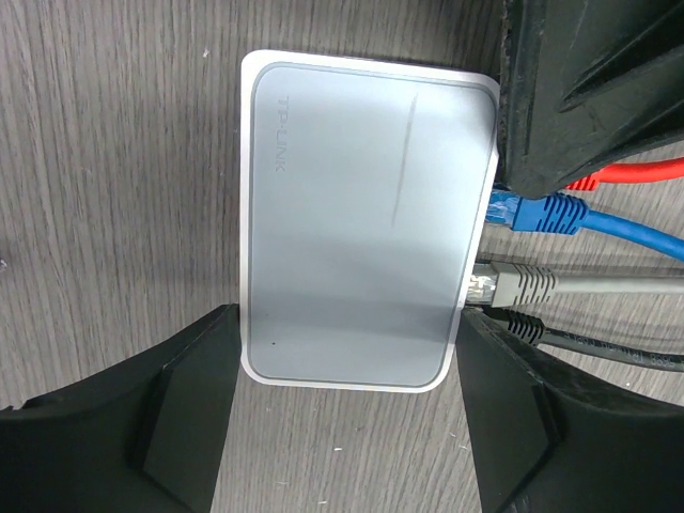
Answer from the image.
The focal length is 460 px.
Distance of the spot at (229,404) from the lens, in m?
Around 0.129 metres.
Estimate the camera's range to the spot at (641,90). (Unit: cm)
About 9.5 centimetres from the camera.
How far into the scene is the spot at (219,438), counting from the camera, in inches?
About 4.7 inches.
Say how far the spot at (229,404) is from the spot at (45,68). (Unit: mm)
roughly 109 millimetres
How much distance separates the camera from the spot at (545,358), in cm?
Approximately 9.5 centimetres.
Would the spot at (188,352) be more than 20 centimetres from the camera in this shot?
No
